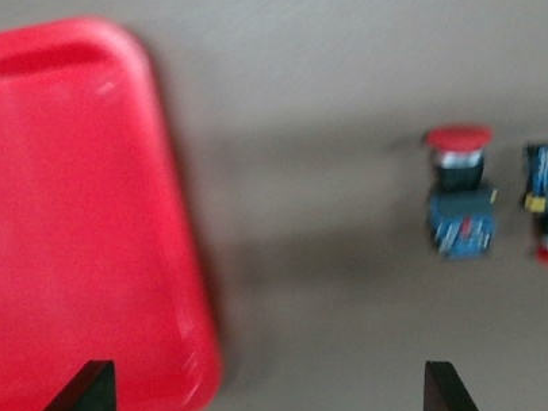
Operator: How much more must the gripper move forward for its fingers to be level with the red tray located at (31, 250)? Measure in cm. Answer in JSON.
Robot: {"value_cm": 18.9}
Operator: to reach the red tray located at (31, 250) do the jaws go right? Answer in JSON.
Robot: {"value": false}
